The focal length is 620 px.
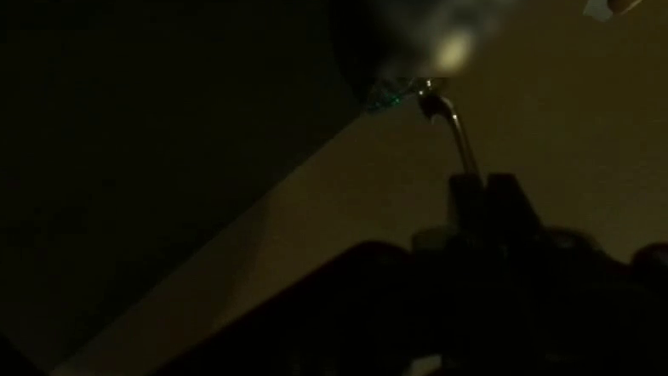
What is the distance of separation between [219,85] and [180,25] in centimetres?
7.2

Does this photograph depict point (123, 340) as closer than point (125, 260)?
No

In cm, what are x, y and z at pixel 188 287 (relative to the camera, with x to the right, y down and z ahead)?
(-13.0, 8.9, 57.6)

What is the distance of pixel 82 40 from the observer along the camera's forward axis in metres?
0.205

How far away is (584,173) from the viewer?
56.8 cm

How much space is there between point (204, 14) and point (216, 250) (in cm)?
36.2

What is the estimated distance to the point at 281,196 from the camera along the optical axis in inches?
22.90

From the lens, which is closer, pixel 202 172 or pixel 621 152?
pixel 202 172

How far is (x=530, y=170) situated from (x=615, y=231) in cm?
9.4

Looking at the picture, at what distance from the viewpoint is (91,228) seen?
356 mm

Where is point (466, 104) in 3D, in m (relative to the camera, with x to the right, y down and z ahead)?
(0.126, -0.080, 0.583)

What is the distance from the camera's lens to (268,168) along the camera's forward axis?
51.4 cm

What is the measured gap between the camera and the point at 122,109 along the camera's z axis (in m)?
0.264

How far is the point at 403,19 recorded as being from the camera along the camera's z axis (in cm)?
22.0

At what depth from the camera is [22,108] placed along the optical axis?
0.707 ft

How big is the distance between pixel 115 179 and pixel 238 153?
11.3cm

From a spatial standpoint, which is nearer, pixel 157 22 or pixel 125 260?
pixel 157 22

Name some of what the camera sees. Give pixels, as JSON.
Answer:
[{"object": "metal spoon", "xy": [463, 140]}]
